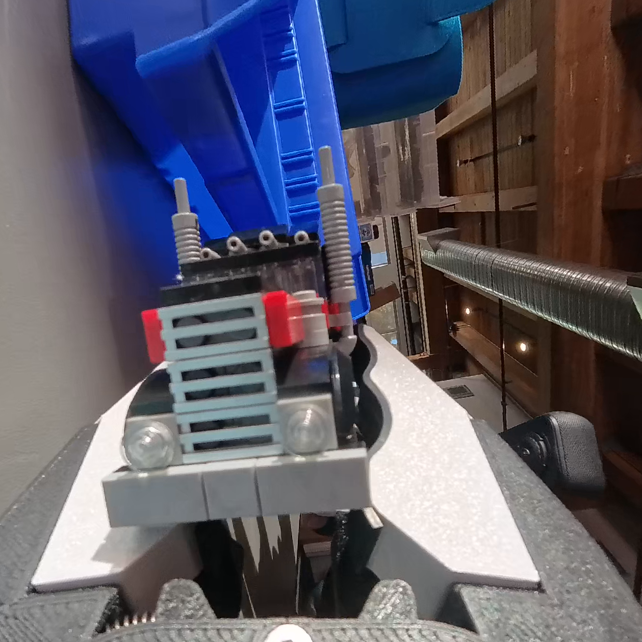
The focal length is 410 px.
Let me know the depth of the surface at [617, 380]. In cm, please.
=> Approx. 389.0 cm
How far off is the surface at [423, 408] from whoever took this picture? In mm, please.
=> Approx. 96 mm
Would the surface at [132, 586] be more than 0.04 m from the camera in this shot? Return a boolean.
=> True
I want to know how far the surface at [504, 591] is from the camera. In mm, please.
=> Approx. 58 mm
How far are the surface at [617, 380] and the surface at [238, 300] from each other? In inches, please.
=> Approx. 184.1 in
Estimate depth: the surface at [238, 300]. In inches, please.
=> Approx. 2.7 in
